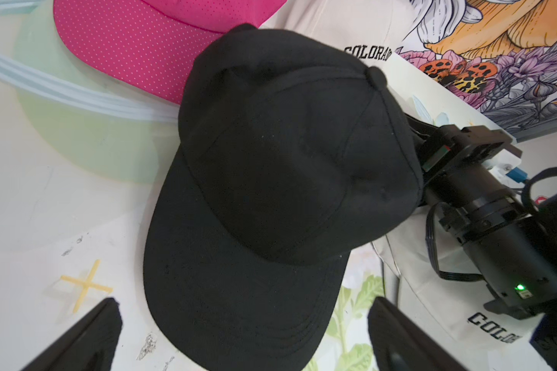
Operator: When the pink cap at column 146, row 2 is dragged toward the photo's centre, which side of it trails, right or left?
Robot: Left
Operator: Moving straight at a fixed speed, which of the pink cap at column 146, row 2 or the black cap at column 294, row 176 would take the camera fewer seconds to touch?
Robot: The black cap
Operator: Cropping in from just one edge, from which edge, top or bottom, would the pink cap at column 146, row 2 survive longer than the black cap at column 294, row 176?
Robot: Bottom
Operator: If an ultrasonic sensor beside the lens pinged both, which echo would return first: the pink cap at column 146, row 2 or the black cap at column 294, row 176?
Robot: The black cap
Operator: To put a marker next to the black cap at column 294, row 176 on the side nearest the pink cap at column 146, row 2, should it go on the left or right of the black cap at column 294, row 176 in the photo?
Robot: Left
